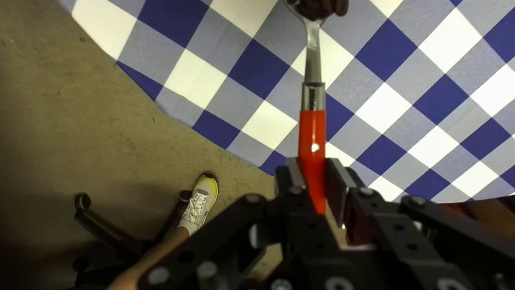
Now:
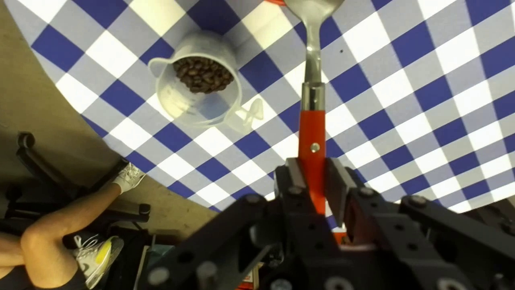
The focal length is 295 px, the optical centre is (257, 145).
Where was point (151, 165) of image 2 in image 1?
[233, 133]
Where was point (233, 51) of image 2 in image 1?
out of view
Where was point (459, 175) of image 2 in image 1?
out of view
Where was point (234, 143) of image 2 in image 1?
[355, 57]
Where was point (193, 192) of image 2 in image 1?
hidden
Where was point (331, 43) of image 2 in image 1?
out of view
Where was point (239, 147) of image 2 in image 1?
[364, 63]
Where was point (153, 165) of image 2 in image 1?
[236, 132]
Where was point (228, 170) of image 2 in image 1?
[349, 115]
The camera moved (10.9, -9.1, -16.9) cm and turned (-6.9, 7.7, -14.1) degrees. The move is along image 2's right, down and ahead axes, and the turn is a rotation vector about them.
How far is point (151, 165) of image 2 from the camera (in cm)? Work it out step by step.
In image 1: (233, 133)
Lens distortion: small
Corrected for the turn = (233, 133) rotated by (6.9, -7.7, 14.1) degrees = (200, 86)
Disparity in y = 86 - 165 = -79 px
Pixels from centre = 86 - 145 = -59 px
Depth = (focal length · move down - pixels from centre · move ahead) / disparity = (295 · (-9.1) - (-59) · (-16.9)) / (-79) = (-2684.5 - 997.1) / (-79) = -3681.6 / (-79) = 46.6 cm
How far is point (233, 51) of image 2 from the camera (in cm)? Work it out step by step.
In image 1: out of view, so can't triangulate
Depth ≈ 33.4 cm
